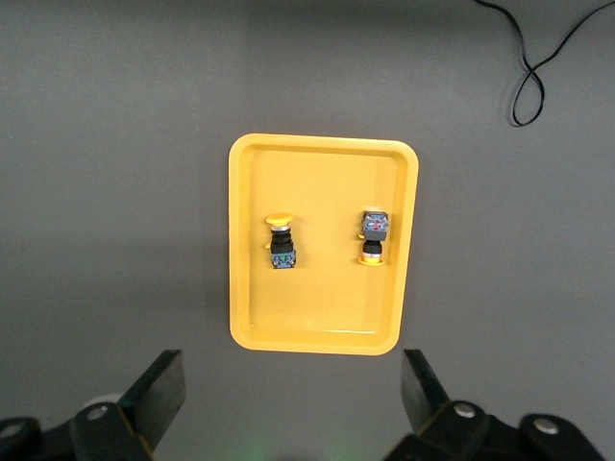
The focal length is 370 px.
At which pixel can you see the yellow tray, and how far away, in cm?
[245, 240], 56.4 cm

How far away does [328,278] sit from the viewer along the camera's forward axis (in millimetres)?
587

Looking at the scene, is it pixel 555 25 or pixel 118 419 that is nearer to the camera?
pixel 118 419

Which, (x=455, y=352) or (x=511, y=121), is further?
(x=455, y=352)

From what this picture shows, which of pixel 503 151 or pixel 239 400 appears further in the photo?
pixel 239 400

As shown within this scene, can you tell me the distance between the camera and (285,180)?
1.808ft

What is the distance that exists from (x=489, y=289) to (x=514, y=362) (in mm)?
144

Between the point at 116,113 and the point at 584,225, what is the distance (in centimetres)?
71.8

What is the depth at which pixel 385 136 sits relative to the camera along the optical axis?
1.758ft

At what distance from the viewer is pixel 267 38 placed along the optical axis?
508 millimetres

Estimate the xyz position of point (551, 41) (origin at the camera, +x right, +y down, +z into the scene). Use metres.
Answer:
(0.328, -0.260, 0.502)

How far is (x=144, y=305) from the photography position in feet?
1.99

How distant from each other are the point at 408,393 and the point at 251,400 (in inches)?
22.70

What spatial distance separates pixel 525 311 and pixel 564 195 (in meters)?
0.19

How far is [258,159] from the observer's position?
1.785 ft

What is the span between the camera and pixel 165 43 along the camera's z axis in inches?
20.14

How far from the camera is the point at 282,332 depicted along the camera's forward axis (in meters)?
0.61

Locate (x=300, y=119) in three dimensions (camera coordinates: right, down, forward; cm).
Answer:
(-1.4, -16.1, 53.3)
